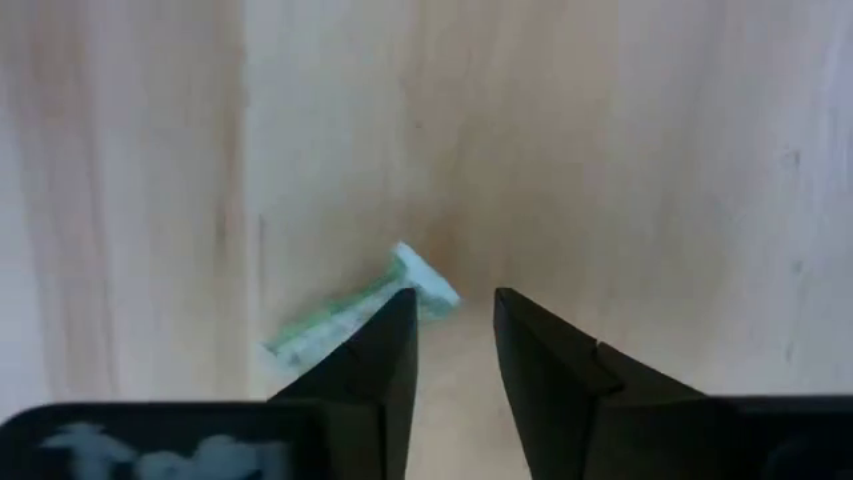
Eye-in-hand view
Input: remaining gripper advance to the green-printed packet at (357, 307)?
Output: Measured along the approach axis, the fingertips are short of the green-printed packet at (357, 307) by 0.7 centimeters.
Input: Does the green-printed packet at (357, 307) appear on the right-hand side relative to the gripper? Return a boolean.
Output: False
